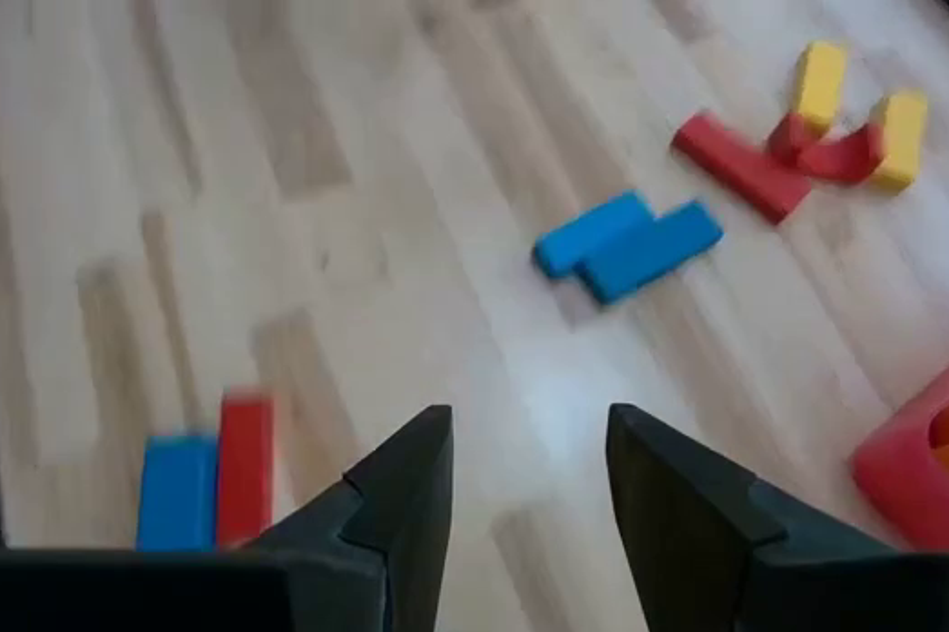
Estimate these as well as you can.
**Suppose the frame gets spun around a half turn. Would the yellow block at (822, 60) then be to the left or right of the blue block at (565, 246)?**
left

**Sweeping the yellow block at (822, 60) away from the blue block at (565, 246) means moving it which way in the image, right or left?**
right

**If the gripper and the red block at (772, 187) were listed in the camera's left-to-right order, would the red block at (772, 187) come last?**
yes

